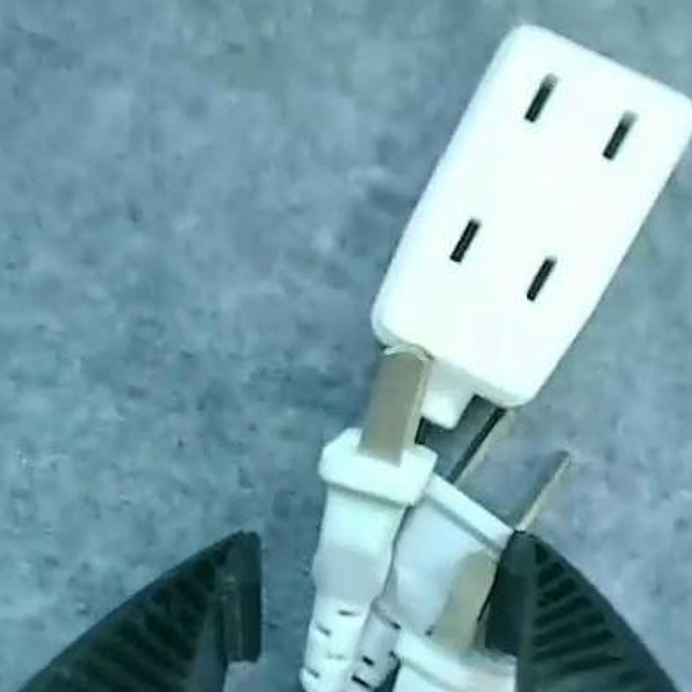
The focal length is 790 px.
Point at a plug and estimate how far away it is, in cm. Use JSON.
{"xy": [569, 143], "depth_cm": 11.1}
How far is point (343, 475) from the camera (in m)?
0.109
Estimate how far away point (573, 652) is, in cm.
9.6
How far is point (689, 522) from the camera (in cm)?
12.7
